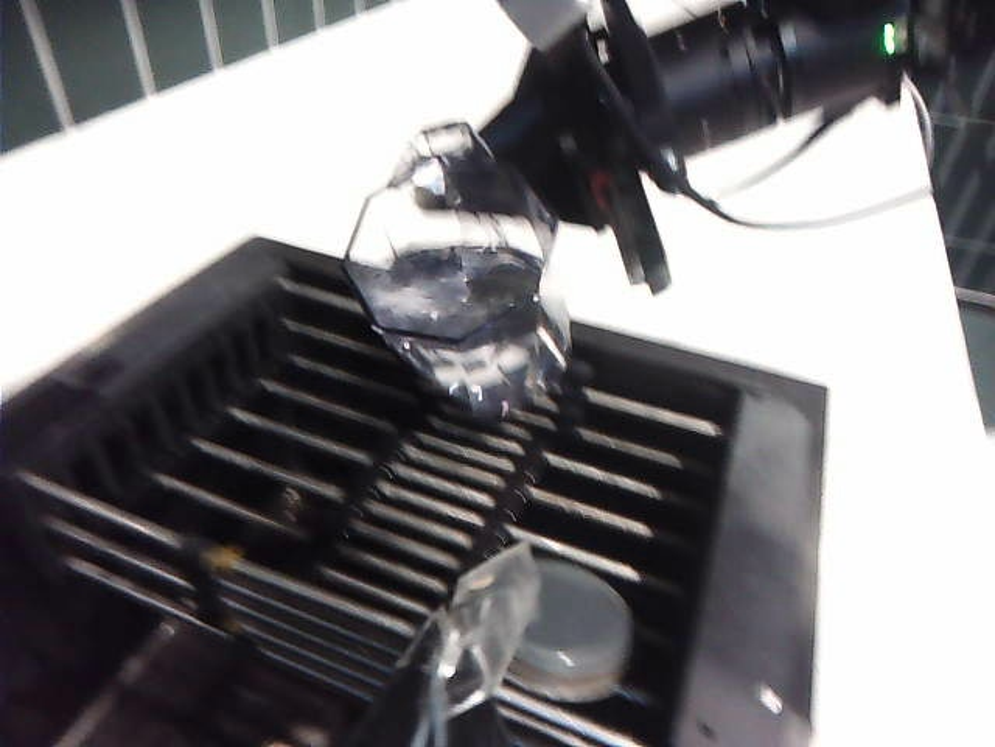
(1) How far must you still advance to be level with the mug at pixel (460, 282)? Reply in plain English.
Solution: About 18.2 cm, forward only.
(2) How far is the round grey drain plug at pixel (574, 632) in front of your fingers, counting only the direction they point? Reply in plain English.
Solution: Roughly 16.4 cm.
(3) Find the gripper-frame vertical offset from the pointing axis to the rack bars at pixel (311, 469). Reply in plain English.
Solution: The gripper's vertical error to the rack bars at pixel (311, 469), expressed in its own frame, is 18.0 cm down.
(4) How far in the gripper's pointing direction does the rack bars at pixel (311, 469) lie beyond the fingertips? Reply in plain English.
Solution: About 28.5 cm along the axis.
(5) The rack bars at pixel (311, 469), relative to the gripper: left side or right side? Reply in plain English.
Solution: I'm going with left.
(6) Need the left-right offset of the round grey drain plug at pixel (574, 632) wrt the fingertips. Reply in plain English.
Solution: 3.7 cm to the right to line up with the round grey drain plug at pixel (574, 632).
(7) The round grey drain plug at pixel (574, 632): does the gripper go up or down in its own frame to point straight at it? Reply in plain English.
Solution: In the end effector's frame, the vertical direction toward the round grey drain plug at pixel (574, 632) is down.
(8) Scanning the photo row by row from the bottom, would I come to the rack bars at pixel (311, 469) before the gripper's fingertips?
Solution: No.
